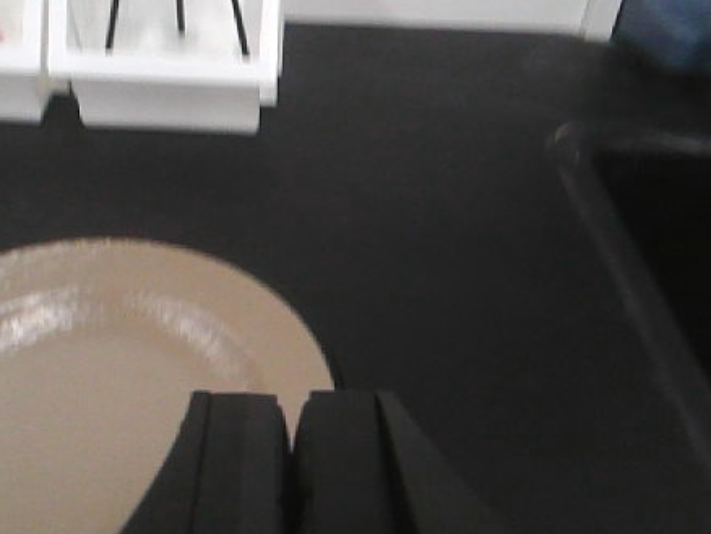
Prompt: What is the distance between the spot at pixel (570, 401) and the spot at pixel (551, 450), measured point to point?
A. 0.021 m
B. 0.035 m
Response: B. 0.035 m

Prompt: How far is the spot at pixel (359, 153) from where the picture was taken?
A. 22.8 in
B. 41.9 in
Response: A. 22.8 in

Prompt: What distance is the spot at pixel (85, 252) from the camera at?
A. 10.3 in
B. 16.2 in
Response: B. 16.2 in

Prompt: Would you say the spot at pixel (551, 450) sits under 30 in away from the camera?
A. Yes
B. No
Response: A. Yes

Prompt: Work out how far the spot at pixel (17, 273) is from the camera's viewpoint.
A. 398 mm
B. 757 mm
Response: A. 398 mm

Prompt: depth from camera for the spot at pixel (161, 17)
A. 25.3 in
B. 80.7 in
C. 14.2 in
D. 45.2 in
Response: A. 25.3 in

